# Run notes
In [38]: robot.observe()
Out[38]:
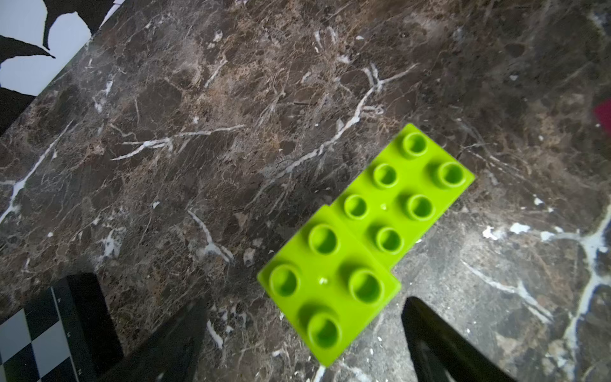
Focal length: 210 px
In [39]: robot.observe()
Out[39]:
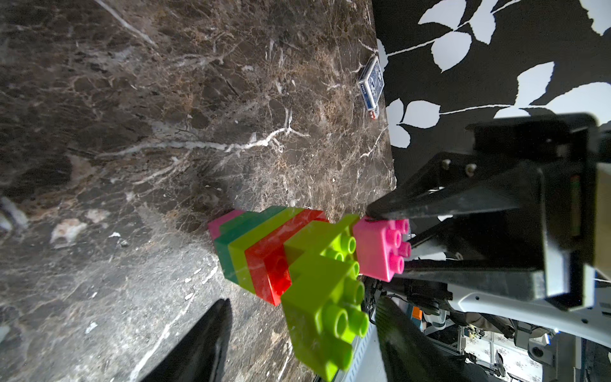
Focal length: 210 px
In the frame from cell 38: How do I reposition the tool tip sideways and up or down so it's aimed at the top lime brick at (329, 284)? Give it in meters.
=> 0.008 meters to the right, then 0.037 meters up
